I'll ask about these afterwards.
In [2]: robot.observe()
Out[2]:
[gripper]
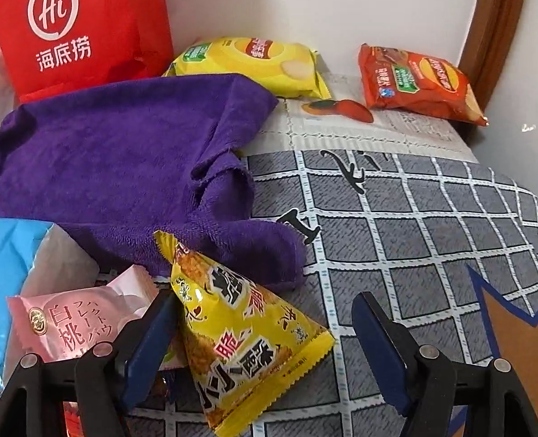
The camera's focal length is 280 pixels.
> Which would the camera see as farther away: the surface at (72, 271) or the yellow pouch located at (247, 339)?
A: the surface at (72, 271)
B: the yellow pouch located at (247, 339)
A: the surface at (72, 271)
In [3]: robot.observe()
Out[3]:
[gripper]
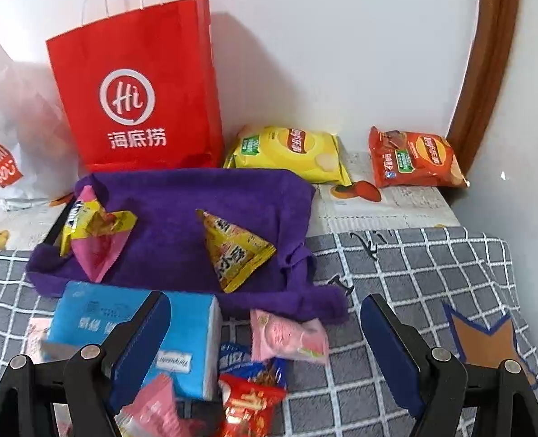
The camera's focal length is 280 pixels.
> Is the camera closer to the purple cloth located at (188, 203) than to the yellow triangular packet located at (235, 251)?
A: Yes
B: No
B: No
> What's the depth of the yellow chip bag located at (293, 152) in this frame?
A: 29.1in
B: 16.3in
B: 16.3in
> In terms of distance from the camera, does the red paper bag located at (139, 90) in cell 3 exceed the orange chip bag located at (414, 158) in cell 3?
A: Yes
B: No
B: No
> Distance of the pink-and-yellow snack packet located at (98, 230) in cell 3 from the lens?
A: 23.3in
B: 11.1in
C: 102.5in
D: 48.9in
B: 11.1in
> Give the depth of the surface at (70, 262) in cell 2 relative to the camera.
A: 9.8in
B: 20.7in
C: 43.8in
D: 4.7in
D: 4.7in
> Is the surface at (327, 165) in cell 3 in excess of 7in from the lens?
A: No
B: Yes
B: Yes
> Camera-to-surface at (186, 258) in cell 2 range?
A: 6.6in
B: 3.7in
B: 3.7in
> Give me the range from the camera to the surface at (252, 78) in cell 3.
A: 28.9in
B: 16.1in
B: 16.1in
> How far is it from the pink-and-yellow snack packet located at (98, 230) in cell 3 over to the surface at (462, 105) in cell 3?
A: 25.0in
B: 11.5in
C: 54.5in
A: 25.0in
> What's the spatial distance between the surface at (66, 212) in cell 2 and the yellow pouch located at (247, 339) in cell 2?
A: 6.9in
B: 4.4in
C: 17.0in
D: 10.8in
A: 6.9in
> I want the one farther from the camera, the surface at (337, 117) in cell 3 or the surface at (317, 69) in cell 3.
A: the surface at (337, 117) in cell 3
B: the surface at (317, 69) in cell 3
A: the surface at (337, 117) in cell 3
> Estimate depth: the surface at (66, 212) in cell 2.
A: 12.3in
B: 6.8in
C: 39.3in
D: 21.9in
B: 6.8in
